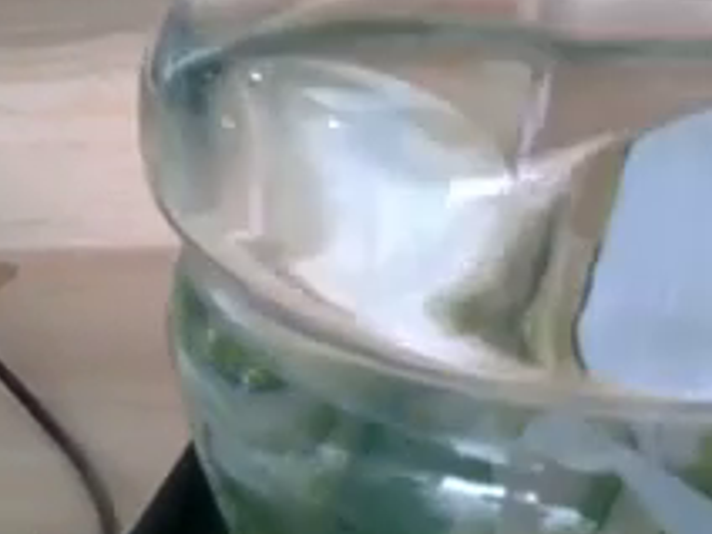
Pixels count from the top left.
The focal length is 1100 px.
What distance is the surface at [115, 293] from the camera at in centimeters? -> 50
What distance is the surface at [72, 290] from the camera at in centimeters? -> 51
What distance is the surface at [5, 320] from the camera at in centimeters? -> 51
